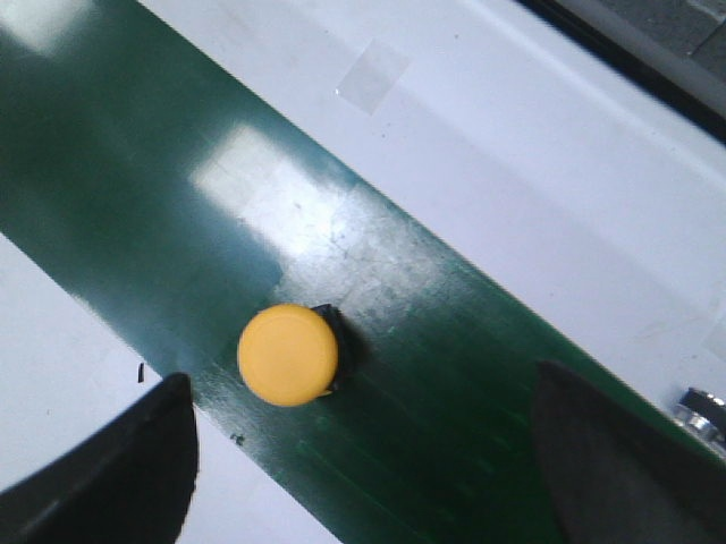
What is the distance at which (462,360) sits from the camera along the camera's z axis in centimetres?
25.3

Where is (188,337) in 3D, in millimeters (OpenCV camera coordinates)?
(-84, 36, 264)

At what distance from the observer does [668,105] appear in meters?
0.337

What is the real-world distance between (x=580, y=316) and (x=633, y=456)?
0.835 feet

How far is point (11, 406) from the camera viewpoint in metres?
0.346

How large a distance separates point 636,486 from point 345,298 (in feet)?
0.626

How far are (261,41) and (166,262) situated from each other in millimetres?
173

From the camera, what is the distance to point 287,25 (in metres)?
0.366

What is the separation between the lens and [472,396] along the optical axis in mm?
251

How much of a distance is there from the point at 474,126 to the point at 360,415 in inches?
7.61

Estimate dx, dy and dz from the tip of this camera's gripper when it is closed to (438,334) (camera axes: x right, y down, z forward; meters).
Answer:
(0.032, 0.003, 0.138)

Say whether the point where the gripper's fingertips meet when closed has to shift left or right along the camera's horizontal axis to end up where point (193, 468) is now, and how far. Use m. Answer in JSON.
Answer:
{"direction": "left", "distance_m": 0.035}

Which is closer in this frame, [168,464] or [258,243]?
[168,464]

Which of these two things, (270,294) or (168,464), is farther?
(270,294)

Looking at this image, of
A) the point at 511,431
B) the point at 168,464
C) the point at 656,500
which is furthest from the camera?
the point at 511,431

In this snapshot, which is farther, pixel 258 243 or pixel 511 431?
pixel 258 243

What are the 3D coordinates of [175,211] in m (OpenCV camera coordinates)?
(-0.095, -0.024, 0.274)

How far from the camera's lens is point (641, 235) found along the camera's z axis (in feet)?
1.063

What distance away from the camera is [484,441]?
24.8 centimetres

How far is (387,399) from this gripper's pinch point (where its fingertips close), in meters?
0.142

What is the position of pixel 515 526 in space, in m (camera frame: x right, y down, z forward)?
(0.065, 0.116, 0.244)

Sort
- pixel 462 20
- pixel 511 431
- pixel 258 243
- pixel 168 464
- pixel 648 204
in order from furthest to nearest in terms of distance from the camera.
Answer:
pixel 462 20
pixel 648 204
pixel 258 243
pixel 511 431
pixel 168 464

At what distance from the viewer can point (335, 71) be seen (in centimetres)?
35.9

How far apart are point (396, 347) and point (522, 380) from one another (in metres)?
0.058

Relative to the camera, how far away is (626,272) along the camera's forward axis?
321mm

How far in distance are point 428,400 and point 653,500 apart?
0.604ft

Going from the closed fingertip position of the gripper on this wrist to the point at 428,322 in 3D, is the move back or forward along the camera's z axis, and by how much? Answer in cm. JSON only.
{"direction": "forward", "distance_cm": 13.9}
